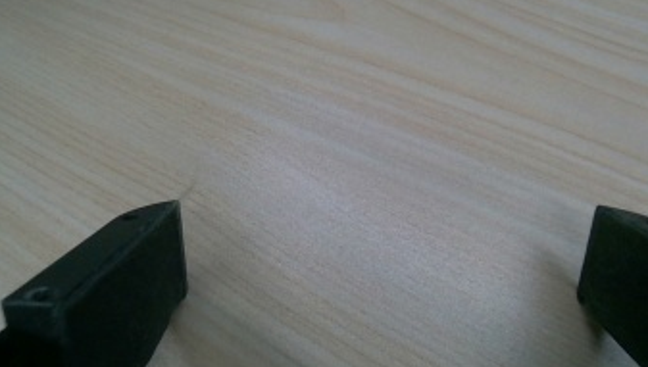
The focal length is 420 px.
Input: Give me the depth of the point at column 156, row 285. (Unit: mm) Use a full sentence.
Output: The point at column 156, row 285 sits 73 mm from the camera.
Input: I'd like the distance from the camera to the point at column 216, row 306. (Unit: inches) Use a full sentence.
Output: The point at column 216, row 306 lies at roughly 3.8 in from the camera.
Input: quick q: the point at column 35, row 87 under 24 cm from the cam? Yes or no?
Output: Yes.
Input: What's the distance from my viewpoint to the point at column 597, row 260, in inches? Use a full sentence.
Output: From the lens, the point at column 597, row 260 is about 3.0 in away.
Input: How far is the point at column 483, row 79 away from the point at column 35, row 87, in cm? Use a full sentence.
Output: The vector from the point at column 483, row 79 to the point at column 35, row 87 has a length of 13.7 cm.
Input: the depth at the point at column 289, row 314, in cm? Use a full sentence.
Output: From the viewpoint of this photo, the point at column 289, row 314 is 9.6 cm away.
